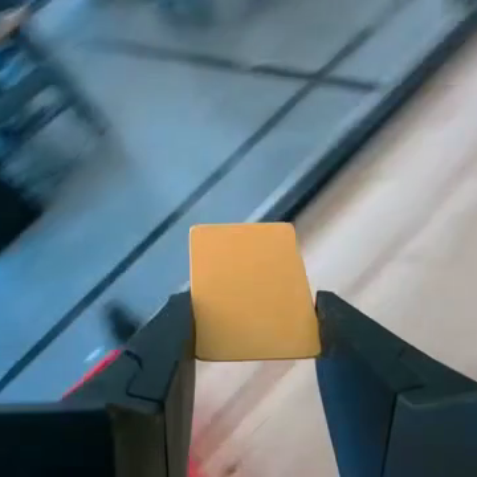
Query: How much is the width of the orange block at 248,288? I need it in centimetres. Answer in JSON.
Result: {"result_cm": 2.9}
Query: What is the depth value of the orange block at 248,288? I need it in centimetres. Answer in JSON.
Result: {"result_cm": 10.4}
